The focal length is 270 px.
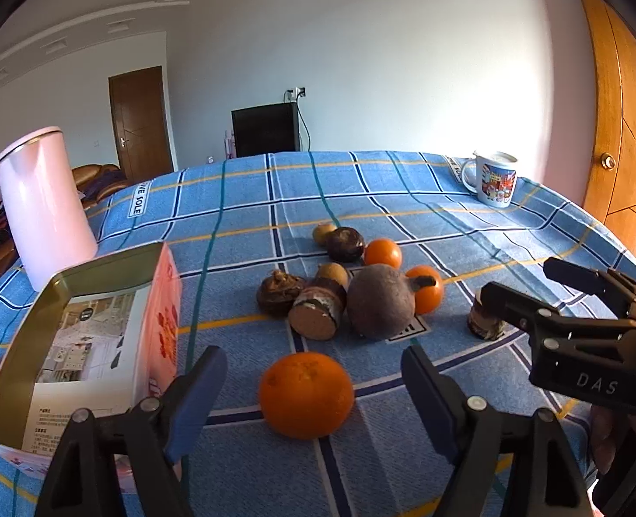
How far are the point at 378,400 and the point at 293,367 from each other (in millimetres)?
56

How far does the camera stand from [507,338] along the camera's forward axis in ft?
0.540

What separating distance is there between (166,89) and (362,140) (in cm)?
372.0

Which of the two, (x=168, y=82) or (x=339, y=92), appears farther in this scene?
(x=168, y=82)

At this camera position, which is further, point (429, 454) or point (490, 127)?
point (490, 127)

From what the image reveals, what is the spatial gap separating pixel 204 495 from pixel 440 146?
1.416 meters

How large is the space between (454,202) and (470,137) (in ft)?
2.976

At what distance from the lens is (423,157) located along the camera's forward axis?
49.5 cm

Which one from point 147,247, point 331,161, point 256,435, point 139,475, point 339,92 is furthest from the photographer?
point 339,92

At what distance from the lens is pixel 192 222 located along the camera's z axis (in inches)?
14.00

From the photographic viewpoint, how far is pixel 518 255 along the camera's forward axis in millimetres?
264

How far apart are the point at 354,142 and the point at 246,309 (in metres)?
1.491

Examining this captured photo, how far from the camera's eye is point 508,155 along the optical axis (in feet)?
1.350

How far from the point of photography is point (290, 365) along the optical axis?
0.395 feet

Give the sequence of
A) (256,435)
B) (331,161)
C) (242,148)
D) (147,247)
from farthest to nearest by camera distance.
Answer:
(242,148), (331,161), (147,247), (256,435)

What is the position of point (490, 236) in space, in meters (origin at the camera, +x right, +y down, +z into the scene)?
(0.228, -0.033, 0.302)

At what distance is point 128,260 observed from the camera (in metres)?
0.212

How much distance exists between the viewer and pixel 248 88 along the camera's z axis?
6.246ft

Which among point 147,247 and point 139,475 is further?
point 147,247

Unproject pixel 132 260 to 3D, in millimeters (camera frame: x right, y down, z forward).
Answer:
(-179, -2, 214)

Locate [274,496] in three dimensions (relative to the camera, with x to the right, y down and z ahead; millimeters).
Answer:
(-20, 110, 87)

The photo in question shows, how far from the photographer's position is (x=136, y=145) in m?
3.171

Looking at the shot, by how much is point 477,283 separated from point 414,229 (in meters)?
0.122
